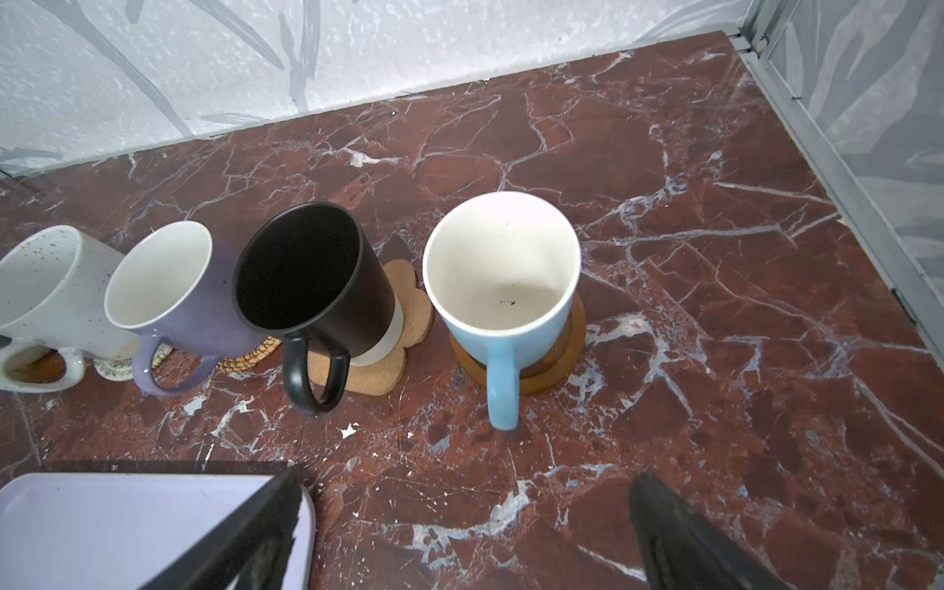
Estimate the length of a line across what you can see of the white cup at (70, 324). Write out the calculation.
Real span ≈ 12.7 cm
Endpoints: (70, 226), (70, 386)
Apparent span = 386 - 226 = 160 px
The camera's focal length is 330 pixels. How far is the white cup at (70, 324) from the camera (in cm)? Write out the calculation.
Distance = focal length · real span / apparent span = 330 · 12.7 / 160 = 26.2 cm
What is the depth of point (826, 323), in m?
0.235
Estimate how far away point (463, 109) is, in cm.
40.8
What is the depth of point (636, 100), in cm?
36.2
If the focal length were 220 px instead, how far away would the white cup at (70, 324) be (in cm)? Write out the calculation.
Distance = focal length · real span / apparent span = 220 · 12.7 / 160 = 17.5 cm
